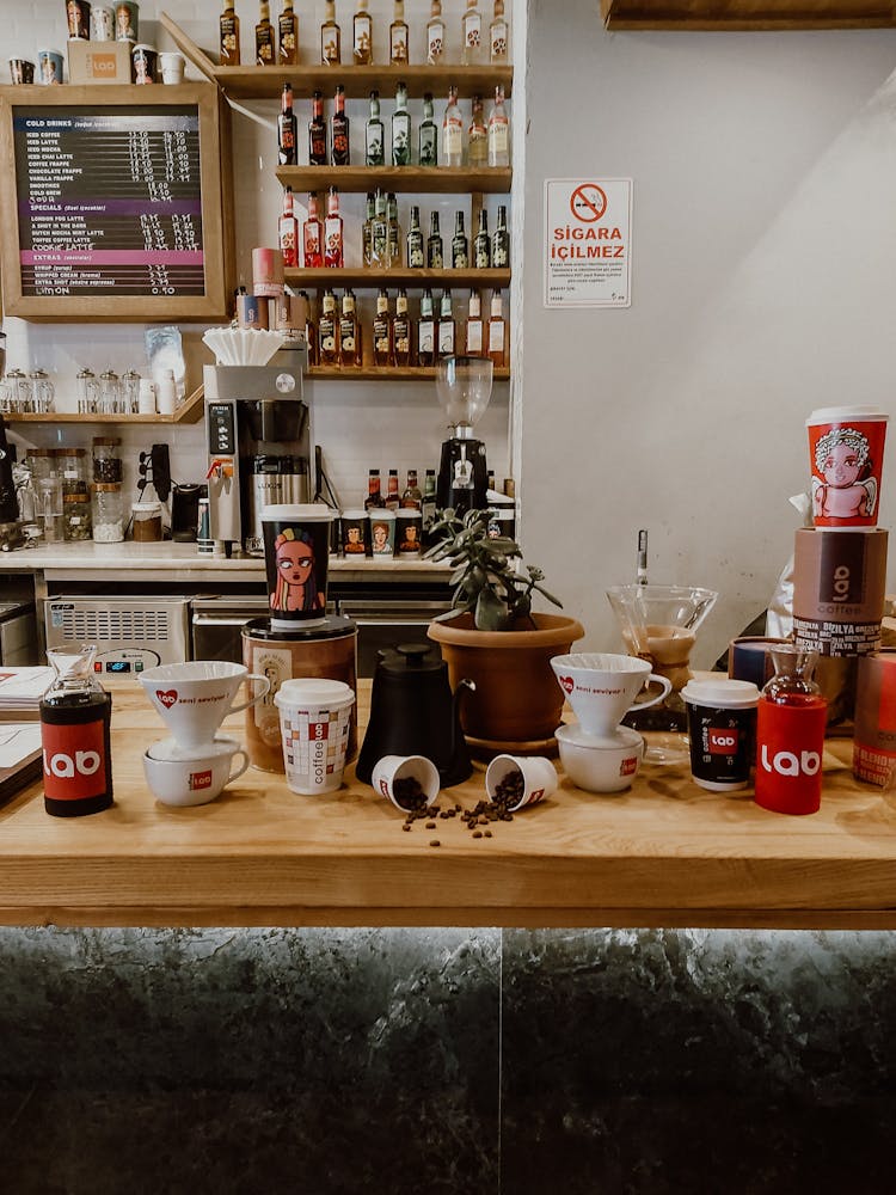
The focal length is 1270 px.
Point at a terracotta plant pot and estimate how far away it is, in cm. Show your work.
Location: (507, 678)
Edge pixels: (471, 614), (540, 747)
Span in the image = sqrt((540 - 471)^2 + (747 - 614)^2) = 150 px
True span: about 18.9 cm
Depth = focal length * true span / span in the image = 1270 * 18.9 / 150 = 160.0 cm
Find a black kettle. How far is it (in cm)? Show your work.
Location: (416, 714)
Edge pixels: (403, 643), (442, 786)
Span in the image = sqrt((442 - 403)^2 + (786 - 643)^2) = 148 px
True span: about 17.7 cm
Depth = focal length * true span / span in the image = 1270 * 17.7 / 148 = 151.9 cm
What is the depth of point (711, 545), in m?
2.949
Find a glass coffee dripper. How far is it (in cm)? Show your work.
Location: (667, 654)
Edge pixels: (660, 587), (667, 761)
Span in the image = sqrt((667 - 660)^2 + (761 - 587)^2) = 174 px
True span: about 23.2 cm
Depth = focal length * true span / span in the image = 1270 * 23.2 / 174 = 169.3 cm
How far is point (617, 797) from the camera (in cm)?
150.4
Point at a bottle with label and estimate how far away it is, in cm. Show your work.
Location: (75, 736)
Edge pixels: (73, 648), (78, 816)
Span in the image = sqrt((78 - 73)^2 + (816 - 648)^2) = 168 px
True span: about 19.0 cm
Depth = focal length * true span / span in the image = 1270 * 19.0 / 168 = 143.6 cm
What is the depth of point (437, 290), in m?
4.114
